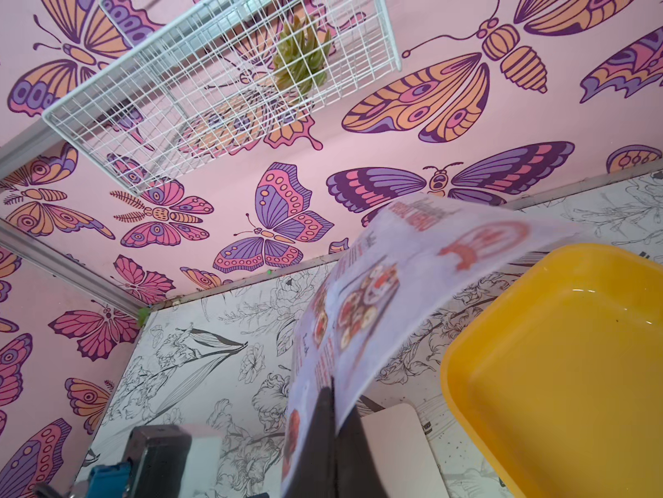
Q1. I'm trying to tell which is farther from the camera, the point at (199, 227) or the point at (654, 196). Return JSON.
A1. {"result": "point at (199, 227)"}

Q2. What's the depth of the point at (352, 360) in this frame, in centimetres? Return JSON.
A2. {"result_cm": 8.8}

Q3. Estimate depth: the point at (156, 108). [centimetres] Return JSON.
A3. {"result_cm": 39.6}

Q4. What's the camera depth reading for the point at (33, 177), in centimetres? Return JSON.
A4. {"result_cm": 48.8}

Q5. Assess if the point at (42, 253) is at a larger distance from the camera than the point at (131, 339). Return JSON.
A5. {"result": false}

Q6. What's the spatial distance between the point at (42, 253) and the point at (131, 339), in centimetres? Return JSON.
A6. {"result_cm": 27.3}

